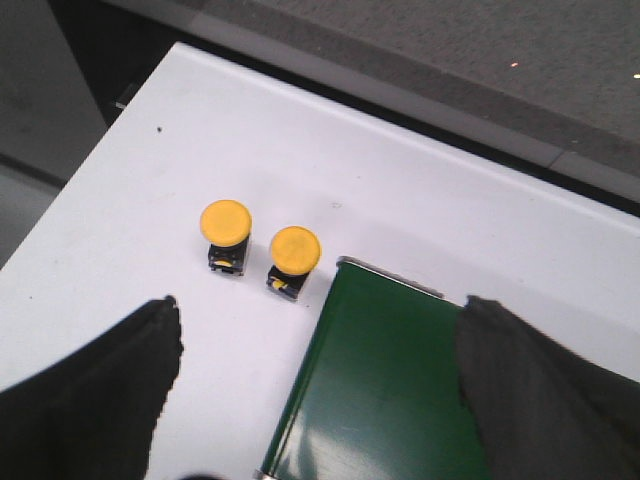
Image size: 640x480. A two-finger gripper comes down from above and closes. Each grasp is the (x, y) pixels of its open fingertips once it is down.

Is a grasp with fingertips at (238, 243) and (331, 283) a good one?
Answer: No

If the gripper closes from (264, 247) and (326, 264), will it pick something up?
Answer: Yes

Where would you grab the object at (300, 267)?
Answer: [[255, 258], [331, 269]]

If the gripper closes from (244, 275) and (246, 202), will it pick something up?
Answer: Yes

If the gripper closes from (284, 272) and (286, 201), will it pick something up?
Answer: No

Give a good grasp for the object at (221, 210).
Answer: [[190, 243], [264, 231]]

